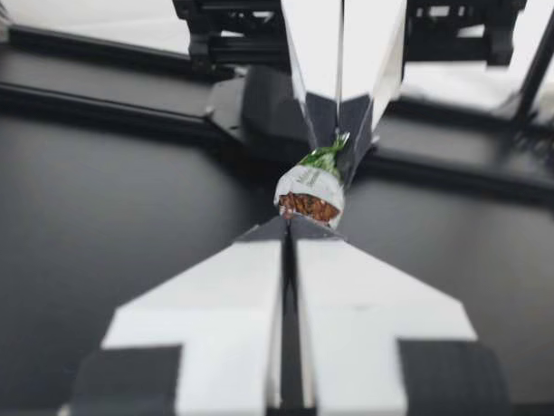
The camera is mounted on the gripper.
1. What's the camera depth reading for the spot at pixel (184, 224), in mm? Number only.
517
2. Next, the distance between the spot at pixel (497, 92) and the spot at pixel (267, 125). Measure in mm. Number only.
382
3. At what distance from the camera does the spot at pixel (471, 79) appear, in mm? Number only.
840
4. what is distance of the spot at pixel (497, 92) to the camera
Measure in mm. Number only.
807
